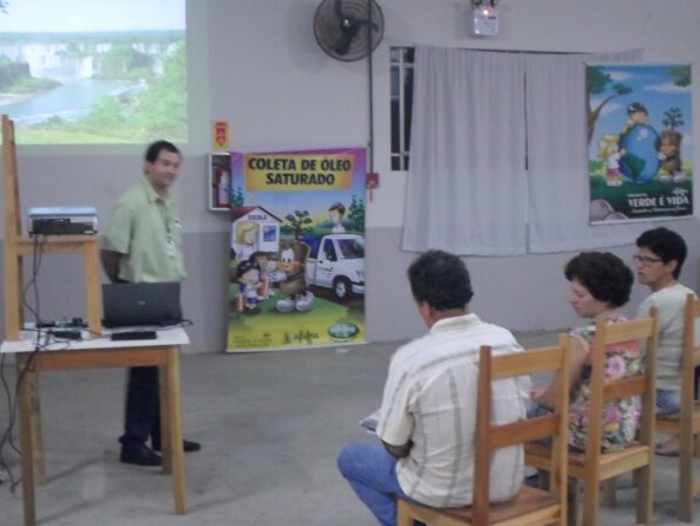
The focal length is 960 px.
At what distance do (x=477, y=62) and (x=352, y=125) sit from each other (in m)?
1.07

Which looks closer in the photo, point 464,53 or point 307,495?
point 307,495

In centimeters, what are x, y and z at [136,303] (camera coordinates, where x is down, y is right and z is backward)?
(15, -81, -367)

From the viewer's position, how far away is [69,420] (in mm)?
4987

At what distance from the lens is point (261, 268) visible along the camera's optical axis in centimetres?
670

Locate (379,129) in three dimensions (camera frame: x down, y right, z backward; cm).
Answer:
(-98, 22, -706)

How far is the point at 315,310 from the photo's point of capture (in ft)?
22.5

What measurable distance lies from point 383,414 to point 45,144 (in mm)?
4500

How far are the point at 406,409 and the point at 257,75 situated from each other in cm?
466

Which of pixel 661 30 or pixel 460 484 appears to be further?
pixel 661 30

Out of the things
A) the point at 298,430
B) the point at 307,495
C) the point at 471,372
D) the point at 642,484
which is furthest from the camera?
the point at 298,430

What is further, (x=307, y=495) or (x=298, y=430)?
(x=298, y=430)

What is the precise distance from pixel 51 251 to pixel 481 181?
4.27 metres

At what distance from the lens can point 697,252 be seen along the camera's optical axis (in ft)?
26.0

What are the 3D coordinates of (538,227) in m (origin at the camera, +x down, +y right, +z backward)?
(-0.27, 1.45, -7.44)

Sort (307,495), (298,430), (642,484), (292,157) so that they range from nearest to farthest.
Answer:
1. (642,484)
2. (307,495)
3. (298,430)
4. (292,157)

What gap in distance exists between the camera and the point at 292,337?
6.79 metres

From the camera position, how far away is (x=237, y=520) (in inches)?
140

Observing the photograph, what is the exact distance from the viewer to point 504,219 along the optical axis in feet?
24.1

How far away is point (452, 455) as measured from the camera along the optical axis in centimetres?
251

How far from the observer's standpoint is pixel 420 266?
8.59ft

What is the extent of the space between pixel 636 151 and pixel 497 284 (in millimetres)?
1561

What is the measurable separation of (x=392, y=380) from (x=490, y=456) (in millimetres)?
316
